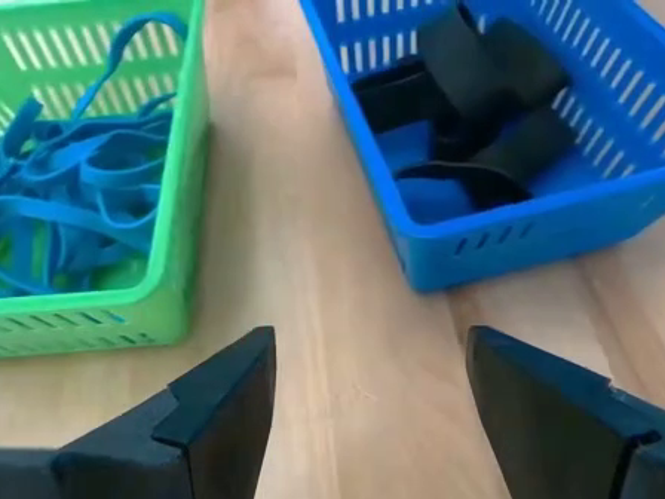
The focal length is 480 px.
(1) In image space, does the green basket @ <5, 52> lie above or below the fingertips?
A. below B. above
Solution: B.
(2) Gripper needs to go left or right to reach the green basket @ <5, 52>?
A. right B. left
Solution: B.
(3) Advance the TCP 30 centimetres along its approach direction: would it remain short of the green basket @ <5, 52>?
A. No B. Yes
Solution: A.
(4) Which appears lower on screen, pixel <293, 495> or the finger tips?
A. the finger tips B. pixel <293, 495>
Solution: B.
